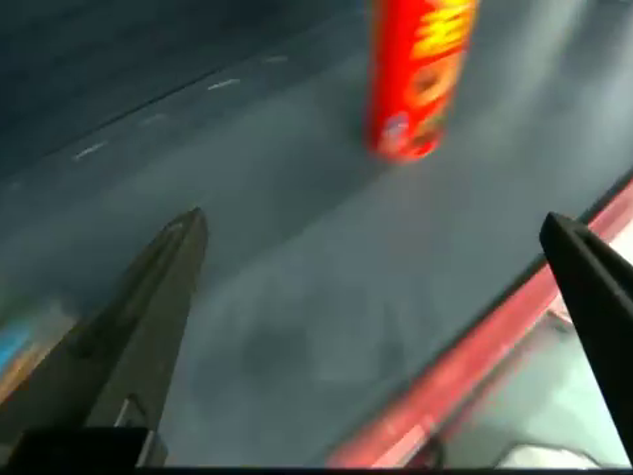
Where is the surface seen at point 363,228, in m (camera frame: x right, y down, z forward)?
(0.038, -0.006, 0.350)

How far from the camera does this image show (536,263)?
0.318 metres

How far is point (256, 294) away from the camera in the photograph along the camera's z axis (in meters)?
0.324

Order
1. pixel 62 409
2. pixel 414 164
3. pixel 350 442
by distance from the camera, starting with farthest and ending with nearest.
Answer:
1. pixel 414 164
2. pixel 350 442
3. pixel 62 409

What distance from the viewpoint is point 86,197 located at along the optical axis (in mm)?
387

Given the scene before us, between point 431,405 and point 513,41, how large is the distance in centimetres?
42.1

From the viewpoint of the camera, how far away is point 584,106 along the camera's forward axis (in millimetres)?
412

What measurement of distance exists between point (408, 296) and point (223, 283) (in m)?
0.138

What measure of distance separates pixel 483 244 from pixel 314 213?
0.453 feet

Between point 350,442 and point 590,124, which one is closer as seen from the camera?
point 350,442

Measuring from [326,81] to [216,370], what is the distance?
0.313 metres

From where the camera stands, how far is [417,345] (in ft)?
0.953

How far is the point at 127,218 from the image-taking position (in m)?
0.375

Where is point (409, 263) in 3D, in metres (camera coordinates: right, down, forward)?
(0.071, 0.020, 0.328)

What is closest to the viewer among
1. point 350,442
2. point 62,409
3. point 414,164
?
point 62,409

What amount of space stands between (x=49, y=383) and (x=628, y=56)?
58.9 cm

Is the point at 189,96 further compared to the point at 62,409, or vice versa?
the point at 189,96

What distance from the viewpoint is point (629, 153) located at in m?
0.372

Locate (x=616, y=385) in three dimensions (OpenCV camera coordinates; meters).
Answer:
(0.066, 0.033, 0.090)

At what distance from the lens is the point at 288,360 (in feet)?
0.961

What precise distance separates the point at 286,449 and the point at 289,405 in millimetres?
25

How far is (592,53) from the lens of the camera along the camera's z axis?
0.463m
